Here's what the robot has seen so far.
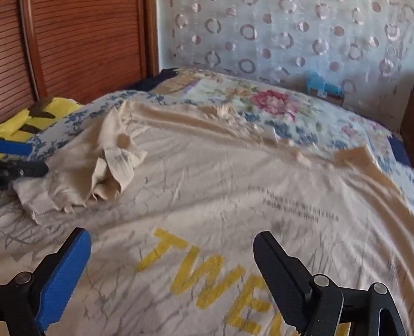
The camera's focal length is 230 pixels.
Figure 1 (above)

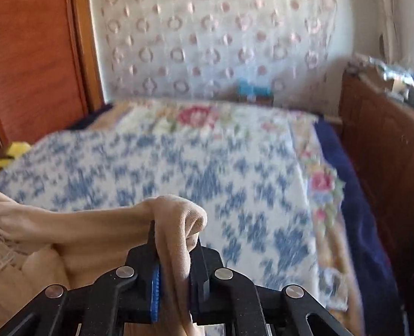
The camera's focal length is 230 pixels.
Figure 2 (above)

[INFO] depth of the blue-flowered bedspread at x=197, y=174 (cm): 41
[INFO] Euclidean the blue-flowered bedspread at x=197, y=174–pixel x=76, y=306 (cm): 35
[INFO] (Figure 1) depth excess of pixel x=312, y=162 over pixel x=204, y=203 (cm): 6
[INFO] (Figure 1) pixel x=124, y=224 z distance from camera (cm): 18
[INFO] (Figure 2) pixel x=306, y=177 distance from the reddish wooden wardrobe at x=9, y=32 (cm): 148
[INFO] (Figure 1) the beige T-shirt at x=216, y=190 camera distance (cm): 23
